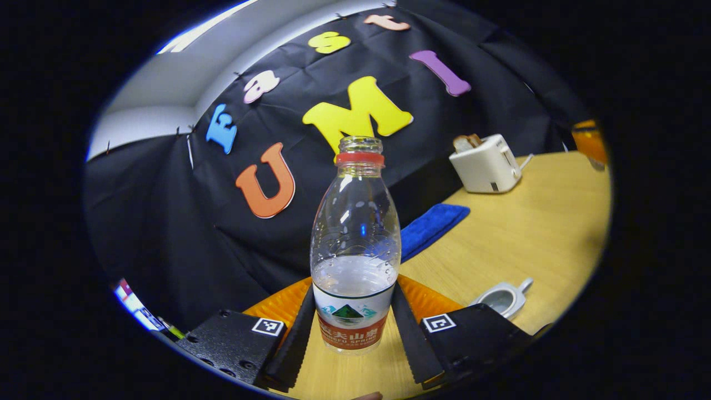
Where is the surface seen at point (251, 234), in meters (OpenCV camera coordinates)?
(-0.439, 0.148, 0.657)

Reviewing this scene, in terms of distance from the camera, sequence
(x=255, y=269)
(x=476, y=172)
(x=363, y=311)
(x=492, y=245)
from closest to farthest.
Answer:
(x=363, y=311) < (x=492, y=245) < (x=476, y=172) < (x=255, y=269)

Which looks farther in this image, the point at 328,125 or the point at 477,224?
the point at 328,125

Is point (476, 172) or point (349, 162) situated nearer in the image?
point (349, 162)

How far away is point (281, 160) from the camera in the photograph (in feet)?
2.06

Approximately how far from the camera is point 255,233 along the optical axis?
65.5 centimetres

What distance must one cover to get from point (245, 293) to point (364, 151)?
2.824ft

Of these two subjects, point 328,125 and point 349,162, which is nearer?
point 349,162

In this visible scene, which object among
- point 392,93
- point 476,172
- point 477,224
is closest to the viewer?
point 477,224

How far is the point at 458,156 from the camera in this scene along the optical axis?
1.516 ft

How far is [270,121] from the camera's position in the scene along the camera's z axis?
622 mm

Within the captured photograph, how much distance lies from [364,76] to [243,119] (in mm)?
602

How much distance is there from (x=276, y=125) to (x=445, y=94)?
68.8 cm

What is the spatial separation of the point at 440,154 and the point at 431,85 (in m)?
0.32

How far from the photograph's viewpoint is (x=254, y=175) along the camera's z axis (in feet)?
2.15

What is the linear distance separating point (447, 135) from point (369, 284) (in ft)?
2.08

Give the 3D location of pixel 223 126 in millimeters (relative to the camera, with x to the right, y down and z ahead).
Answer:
(-695, -463, 667)

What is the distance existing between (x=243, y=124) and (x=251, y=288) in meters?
0.88

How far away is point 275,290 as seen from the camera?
0.69 metres

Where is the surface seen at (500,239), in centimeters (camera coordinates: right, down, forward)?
(26.6, 7.3, 23.5)

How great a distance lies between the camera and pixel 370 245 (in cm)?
8.9

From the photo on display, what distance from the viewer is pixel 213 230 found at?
646 mm

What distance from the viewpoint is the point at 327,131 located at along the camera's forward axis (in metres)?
0.58
